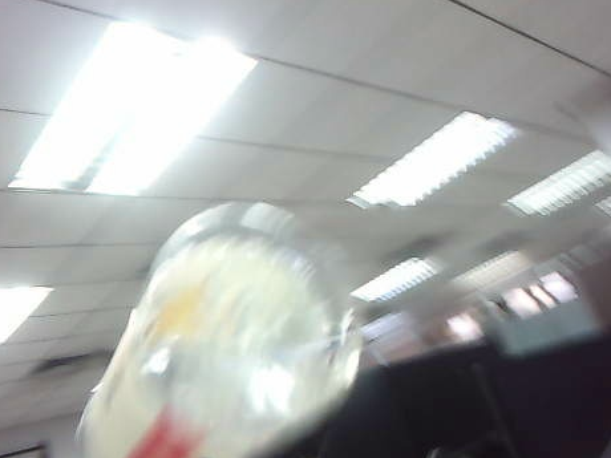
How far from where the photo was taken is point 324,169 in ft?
11.528

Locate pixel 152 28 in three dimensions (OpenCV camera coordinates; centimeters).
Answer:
(-54.7, -71.7, 217.2)

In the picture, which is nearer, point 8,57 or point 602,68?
point 8,57

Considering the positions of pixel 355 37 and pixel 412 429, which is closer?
pixel 412 429

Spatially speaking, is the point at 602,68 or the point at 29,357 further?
the point at 29,357

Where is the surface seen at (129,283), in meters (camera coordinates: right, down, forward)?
(-1.170, 0.363, 4.035)

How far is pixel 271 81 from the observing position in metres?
2.656

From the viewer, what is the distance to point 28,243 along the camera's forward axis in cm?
320.4

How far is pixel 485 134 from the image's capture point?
371.5 centimetres

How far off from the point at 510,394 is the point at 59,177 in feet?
7.391

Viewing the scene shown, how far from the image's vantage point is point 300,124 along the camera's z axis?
118.80 inches

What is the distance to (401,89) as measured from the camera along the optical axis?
2975mm

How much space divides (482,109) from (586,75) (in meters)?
0.595

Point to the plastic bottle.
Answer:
(233, 355)

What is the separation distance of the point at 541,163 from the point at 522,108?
95.9 cm

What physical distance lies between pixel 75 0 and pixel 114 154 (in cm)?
89.6

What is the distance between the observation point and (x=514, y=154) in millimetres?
4057

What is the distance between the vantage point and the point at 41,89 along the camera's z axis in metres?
2.260
